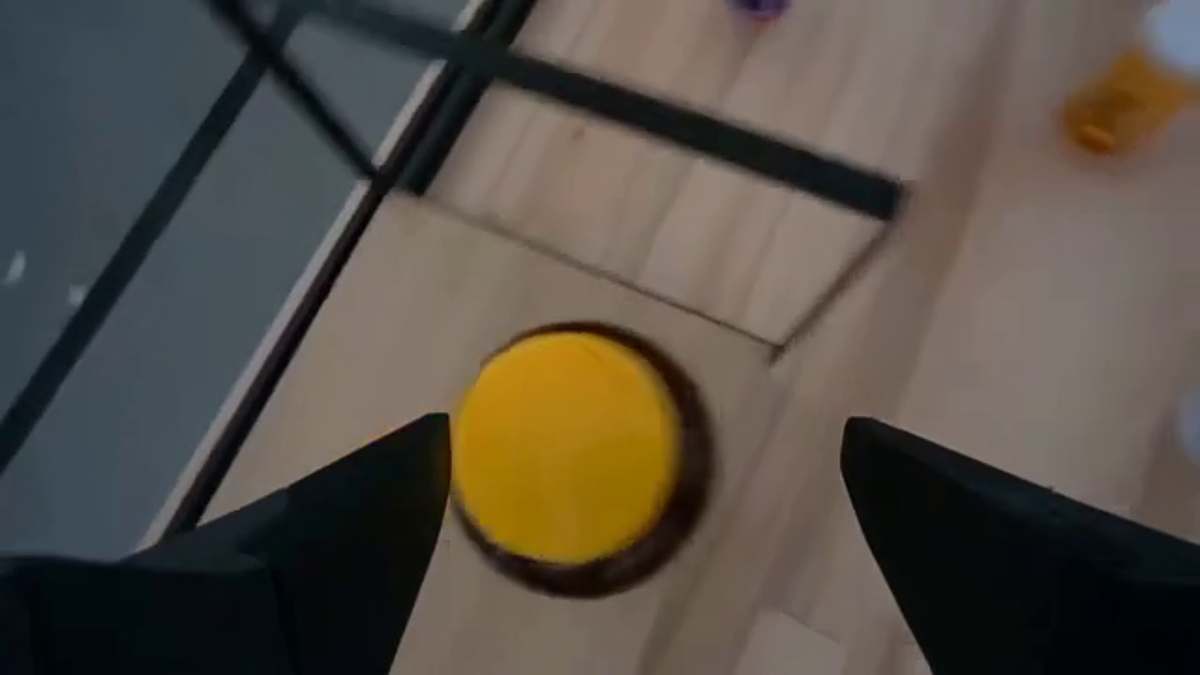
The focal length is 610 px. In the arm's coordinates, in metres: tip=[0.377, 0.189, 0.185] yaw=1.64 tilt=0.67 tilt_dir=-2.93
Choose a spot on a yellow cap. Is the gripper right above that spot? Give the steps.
Yellow cap: pixel (569, 450)
Spot straight below the gripper: (662, 458)
Gap right in the picture ~ -0.018 m
Gap up in the picture ~ 0.001 m
Picture right, in the arm's axes = (cos(yaw), sin(yaw)) = (cos(1.64), sin(1.64)) = (-0.069, 0.998)
Picture up, in the arm's axes = (-sin(yaw), cos(yaw)) = (-0.998, -0.069)
Move = gap right * picture right + gap up * picture up = -0.018 * (-0.069, 0.998) + 0.001 * (-0.998, -0.069) = (0.000, -0.018) m
Target = tip + move = (0.377, 0.189) + (0.000, -0.018) = (0.377, 0.171) m
Length of the move = sqrt(0.000**2 + (-0.018)**2) = 0.018 m
Lined up (within 0.02 m)? 0.018 < 0.02, so yes
